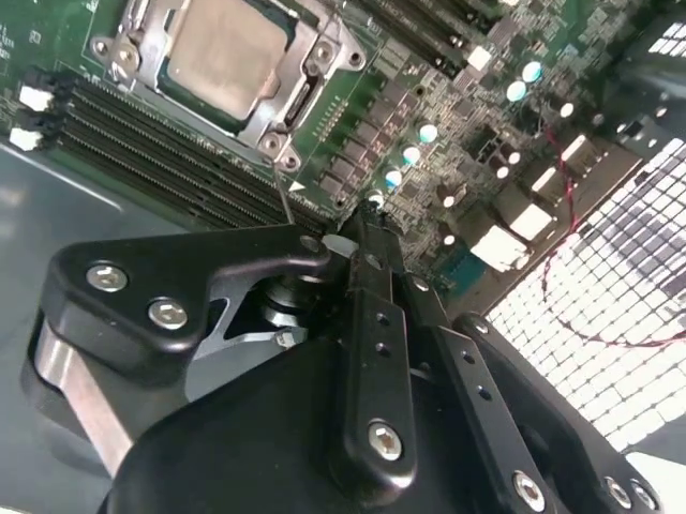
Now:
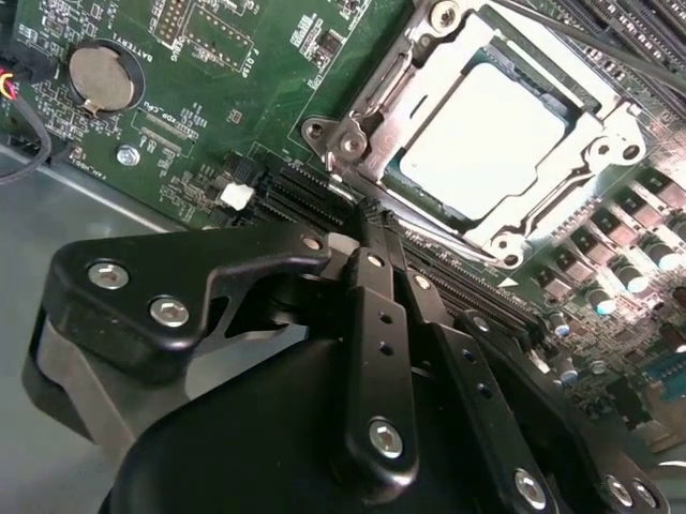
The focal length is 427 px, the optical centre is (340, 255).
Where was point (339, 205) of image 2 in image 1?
[136, 115]
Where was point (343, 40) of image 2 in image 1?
out of view
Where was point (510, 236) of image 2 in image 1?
[277, 136]
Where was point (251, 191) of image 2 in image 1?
[49, 96]
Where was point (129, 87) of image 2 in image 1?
out of view
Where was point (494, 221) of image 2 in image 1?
[258, 122]
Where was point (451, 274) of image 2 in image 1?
[246, 179]
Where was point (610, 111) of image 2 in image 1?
[326, 23]
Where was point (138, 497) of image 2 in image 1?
on the gripper
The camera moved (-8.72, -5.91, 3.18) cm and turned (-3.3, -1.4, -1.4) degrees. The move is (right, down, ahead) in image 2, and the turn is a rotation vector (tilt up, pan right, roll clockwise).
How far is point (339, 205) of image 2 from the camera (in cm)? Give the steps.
In image 1: (136, 115)
Lens distortion: small
With the camera's turn undone = (136, 115) rotated by (3.3, 1.4, 1.4) degrees = (148, 84)
Shift in x = 148 − 339 = -191 px
Pixels from centre = 148 − 340 = -192 px
Depth = (focal length × move right − pixels from centre × move ahead) / shift = (427 × (-8.72) − (-192) × 3.18) / (-191) = (-3723.44 − (-610.56)) / (-191) = -3112.88 / (-191) = 16.3 cm
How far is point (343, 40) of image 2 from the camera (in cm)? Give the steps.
In image 1: out of view, so can't triangulate
Depth ≈ 13.0 cm
